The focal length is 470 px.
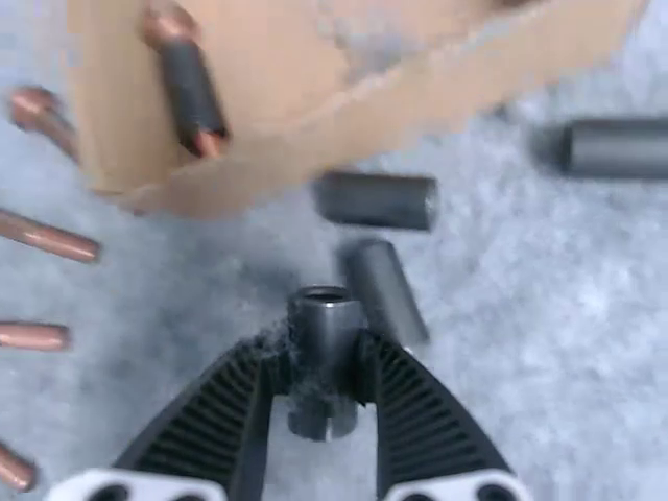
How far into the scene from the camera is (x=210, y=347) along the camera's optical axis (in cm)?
17.6

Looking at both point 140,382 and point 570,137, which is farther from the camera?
point 140,382

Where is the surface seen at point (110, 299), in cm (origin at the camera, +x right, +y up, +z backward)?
(-9.7, -2.0, -19.4)

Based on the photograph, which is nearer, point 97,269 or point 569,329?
point 569,329

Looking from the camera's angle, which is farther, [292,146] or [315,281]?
[315,281]

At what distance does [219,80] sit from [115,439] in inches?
5.77

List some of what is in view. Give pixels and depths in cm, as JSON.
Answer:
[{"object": "dark grey cylindrical metal sleeve", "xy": [321, 319], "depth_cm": 10.7}]

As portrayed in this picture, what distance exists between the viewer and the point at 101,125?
0.134 m

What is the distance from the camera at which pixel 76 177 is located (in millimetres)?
207

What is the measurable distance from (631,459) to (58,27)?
284 mm

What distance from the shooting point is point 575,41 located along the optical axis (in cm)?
13.2

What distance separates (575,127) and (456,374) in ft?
0.271

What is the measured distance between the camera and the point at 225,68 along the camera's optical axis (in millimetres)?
186

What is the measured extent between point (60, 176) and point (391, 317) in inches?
6.47

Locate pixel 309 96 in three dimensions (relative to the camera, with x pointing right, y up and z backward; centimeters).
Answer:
(-1.4, 5.7, -17.3)

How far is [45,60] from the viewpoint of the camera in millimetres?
221

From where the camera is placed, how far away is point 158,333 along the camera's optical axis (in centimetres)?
18.4

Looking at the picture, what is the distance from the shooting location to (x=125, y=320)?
19.0cm
